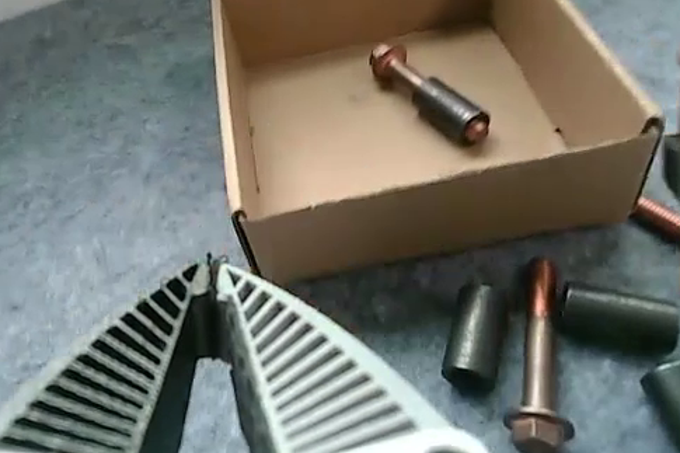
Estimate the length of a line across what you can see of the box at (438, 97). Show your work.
Actual span ≈ 15.2 cm
Opposite edges: (223, 137), (620, 65)
Apparent span = sqrt((620 - 223)^2 + (137 - 65)^2) = 403 px
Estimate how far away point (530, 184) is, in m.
0.226
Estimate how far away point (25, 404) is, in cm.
8.7
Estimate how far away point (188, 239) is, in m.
0.293
